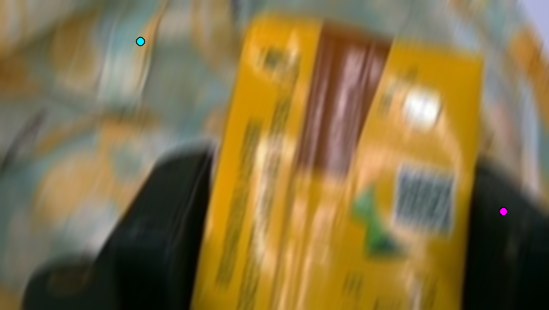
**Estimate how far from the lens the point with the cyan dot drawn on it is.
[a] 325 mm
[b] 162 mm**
[b]

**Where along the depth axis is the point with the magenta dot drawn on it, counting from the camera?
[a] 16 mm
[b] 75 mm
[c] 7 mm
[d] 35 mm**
[b]

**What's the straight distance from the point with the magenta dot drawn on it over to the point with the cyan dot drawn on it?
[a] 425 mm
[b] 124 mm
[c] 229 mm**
[b]

